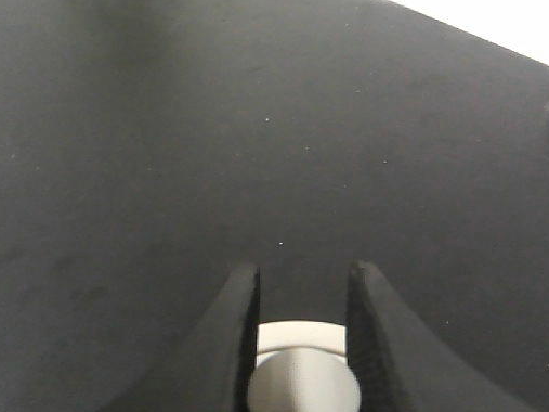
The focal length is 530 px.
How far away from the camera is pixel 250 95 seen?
0.507 m

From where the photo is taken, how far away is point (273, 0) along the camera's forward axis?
776mm

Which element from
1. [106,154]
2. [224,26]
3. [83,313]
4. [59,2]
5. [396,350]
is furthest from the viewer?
[59,2]

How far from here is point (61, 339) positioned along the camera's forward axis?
27.3cm

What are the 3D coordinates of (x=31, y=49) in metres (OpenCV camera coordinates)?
(-0.268, -0.174, 0.596)

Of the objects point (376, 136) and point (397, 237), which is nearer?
point (397, 237)

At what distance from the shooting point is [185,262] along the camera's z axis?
317 millimetres

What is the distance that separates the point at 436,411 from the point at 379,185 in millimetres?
320

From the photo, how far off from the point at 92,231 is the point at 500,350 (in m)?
0.245

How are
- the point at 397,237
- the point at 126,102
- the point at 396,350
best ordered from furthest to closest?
1. the point at 126,102
2. the point at 397,237
3. the point at 396,350

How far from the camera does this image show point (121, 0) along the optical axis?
0.755m

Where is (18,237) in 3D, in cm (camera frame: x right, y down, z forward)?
(-15.6, 1.9, 33.7)

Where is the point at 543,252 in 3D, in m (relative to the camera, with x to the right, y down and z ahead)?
(0.166, 0.029, 0.324)

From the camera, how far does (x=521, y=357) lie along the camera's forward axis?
0.855 ft

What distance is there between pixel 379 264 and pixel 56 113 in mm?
319

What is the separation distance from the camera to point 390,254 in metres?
0.323

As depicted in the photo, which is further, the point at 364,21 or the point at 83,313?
the point at 364,21

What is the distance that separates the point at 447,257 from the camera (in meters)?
0.320

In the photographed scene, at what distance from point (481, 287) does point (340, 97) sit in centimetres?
26.4

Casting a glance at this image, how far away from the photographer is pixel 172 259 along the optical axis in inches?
12.56

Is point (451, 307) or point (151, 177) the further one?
point (151, 177)

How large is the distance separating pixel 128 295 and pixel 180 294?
1.09 inches

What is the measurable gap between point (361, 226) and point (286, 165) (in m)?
0.088
